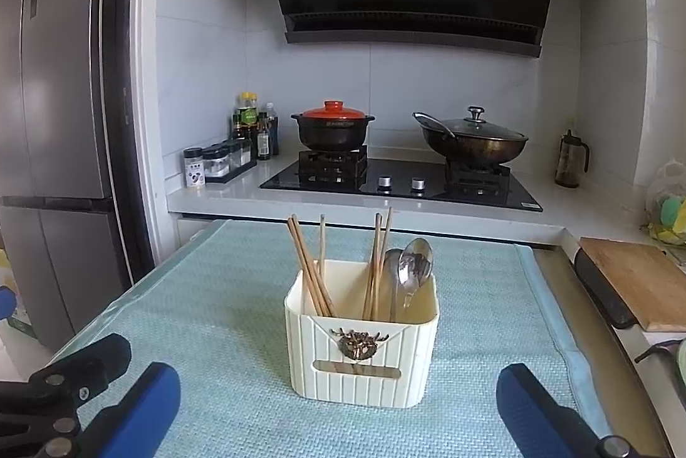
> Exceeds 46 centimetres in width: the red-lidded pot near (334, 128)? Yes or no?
no
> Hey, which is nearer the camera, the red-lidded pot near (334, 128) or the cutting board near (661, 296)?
the cutting board
